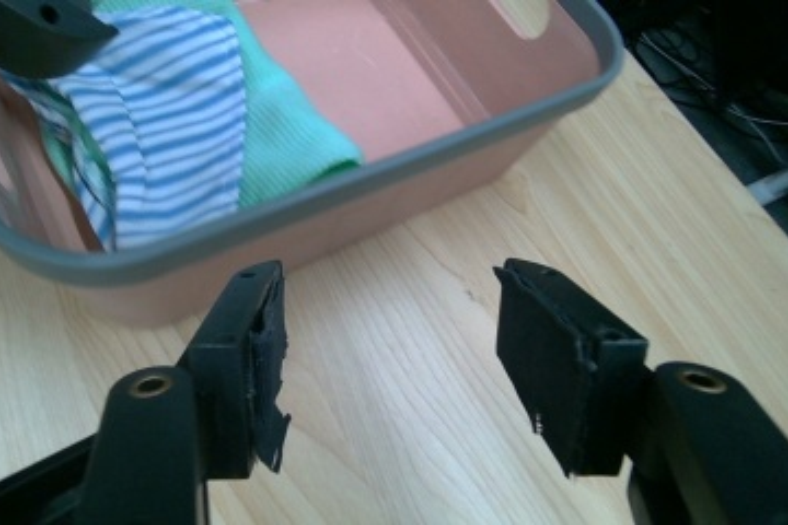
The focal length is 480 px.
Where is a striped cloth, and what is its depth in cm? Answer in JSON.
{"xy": [147, 106], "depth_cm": 22.3}
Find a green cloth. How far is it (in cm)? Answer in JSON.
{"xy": [298, 149], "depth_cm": 22.2}
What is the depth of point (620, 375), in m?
0.069
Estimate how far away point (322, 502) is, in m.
0.196
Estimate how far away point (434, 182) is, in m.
0.221
